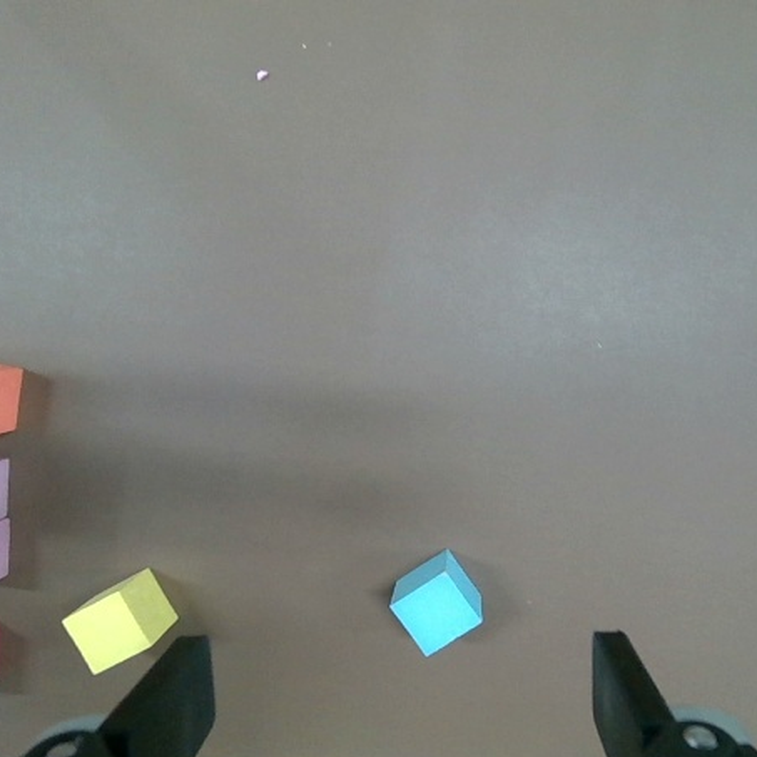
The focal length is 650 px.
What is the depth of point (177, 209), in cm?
59.7
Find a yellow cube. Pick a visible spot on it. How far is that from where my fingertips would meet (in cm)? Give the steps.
Where the fingertips would meet: pixel (404, 639), depth ≈ 16.4 cm
Yellow cube: pixel (126, 619), depth ≈ 58.4 cm
Forward = object depth − fingertip depth = 58.4 − 16.4 = 42.0 cm
Right of the fingertips ≈ -28.1 cm
Down from the fingertips ≈ 13.6 cm
Straight-line distance = √(forward² + right² + down²) = √(42.0² + (-28.1)² + 13.6²) = 52.3 cm
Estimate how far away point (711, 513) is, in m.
0.619
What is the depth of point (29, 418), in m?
0.626
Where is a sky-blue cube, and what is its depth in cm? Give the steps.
Pixel: (436, 605)
Edge pixels: (402, 626), (471, 581)
Span in the image = √((471 − 402)² + (626 − 581)²) = 82 px
True span ≈ 7.5 cm
Depth = focal length × true span ÷ span in the image = 650 × 7.5 ÷ 82 = 59.5 cm
